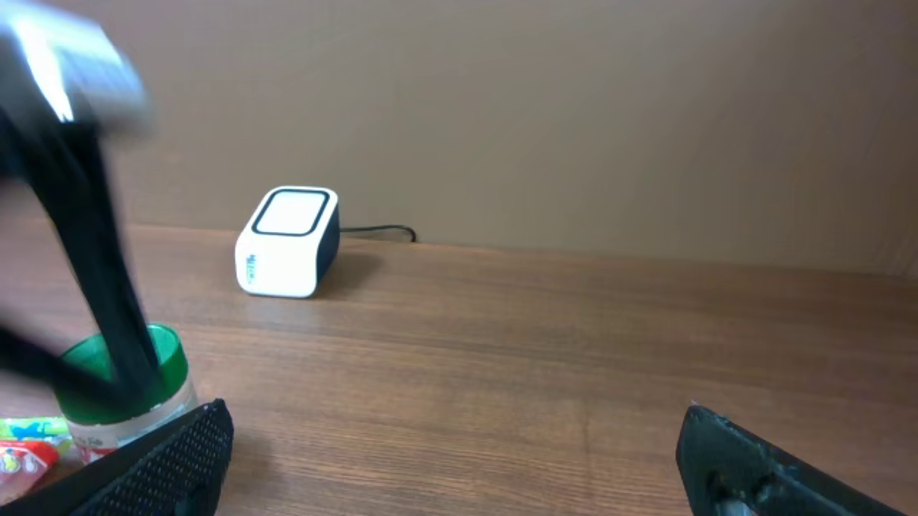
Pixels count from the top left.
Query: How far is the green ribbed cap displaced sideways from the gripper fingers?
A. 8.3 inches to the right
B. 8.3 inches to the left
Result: B. 8.3 inches to the left
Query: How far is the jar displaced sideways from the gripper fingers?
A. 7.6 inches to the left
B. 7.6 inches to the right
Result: A. 7.6 inches to the left
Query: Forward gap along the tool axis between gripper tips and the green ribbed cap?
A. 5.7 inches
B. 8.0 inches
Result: A. 5.7 inches
